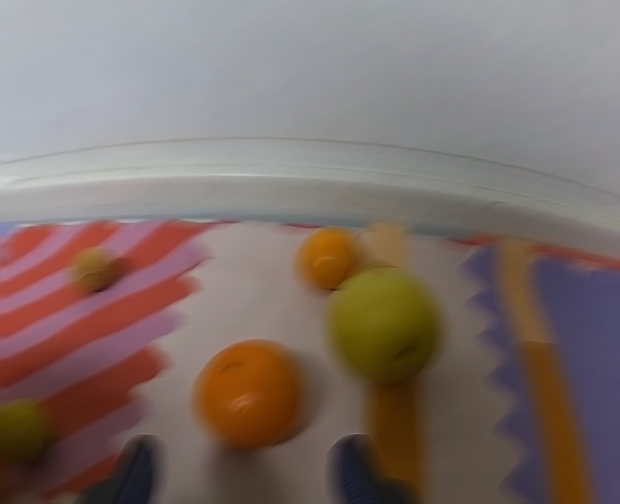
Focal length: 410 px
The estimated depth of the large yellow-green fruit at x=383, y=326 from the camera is 15.7 cm.
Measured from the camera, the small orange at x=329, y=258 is 21.6 cm away.
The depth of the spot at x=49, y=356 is 18.0 cm.
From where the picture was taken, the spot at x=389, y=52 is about 21.1 cm away.
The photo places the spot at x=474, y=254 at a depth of 24.8 cm.
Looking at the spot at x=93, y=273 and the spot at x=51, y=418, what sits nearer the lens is the spot at x=51, y=418.
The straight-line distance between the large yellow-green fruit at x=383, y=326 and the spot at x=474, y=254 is 12.3 cm.
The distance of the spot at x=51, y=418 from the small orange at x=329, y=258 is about 16.2 cm.
